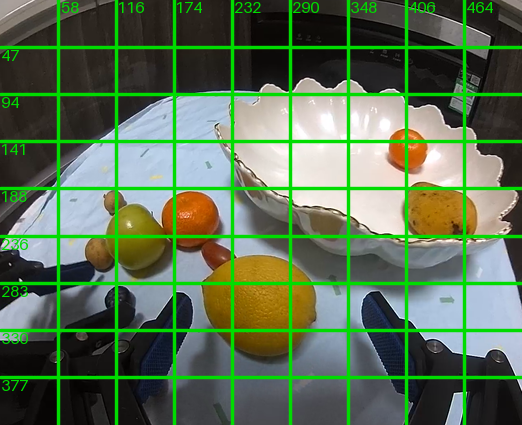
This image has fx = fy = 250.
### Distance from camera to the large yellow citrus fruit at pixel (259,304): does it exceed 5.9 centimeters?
Yes.

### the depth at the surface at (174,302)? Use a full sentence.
The range from the camera to the surface at (174,302) is 10.2 centimeters.

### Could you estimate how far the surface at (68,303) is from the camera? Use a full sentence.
The image puts the surface at (68,303) at a depth of 14.9 centimeters.

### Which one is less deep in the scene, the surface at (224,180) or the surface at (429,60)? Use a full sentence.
Of the surface at (224,180) and the surface at (429,60), the shallower in depth is the surface at (224,180).

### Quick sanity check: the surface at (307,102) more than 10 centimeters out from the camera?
Yes.

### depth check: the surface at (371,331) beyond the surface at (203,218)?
No.

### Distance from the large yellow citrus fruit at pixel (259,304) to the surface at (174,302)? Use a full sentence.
The segment joining the surface at (174,302) and the large yellow citrus fruit at pixel (259,304) has a length of 3.8 centimeters.

